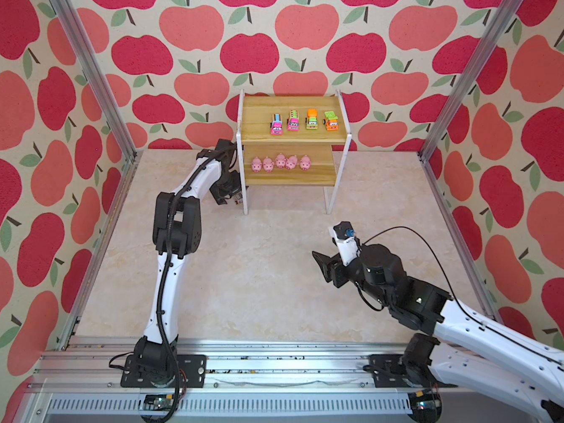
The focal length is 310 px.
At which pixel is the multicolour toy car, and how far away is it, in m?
(331, 121), 0.812 m
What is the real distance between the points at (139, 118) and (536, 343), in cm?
120.0
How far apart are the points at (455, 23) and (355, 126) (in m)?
0.429
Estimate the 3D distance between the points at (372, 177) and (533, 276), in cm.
53.1
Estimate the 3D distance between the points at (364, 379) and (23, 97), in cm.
104.7
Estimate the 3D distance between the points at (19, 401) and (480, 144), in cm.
143.0
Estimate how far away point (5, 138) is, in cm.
65.4
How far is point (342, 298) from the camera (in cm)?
87.1
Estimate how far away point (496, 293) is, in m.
0.903
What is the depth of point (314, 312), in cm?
85.2
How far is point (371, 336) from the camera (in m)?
0.807
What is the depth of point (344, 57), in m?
0.992
